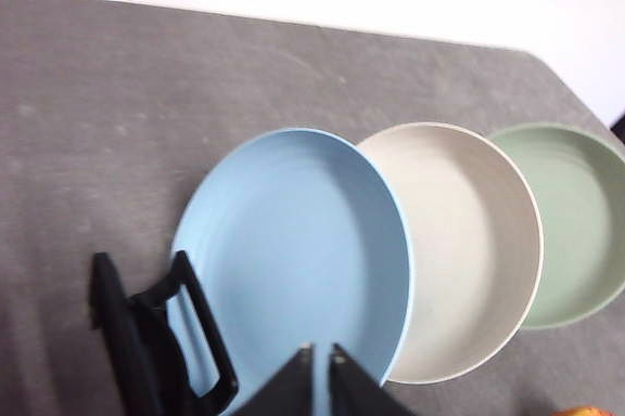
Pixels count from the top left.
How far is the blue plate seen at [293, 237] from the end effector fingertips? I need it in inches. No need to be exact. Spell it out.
Nine inches

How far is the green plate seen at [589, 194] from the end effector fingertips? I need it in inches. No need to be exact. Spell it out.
Seventeen inches

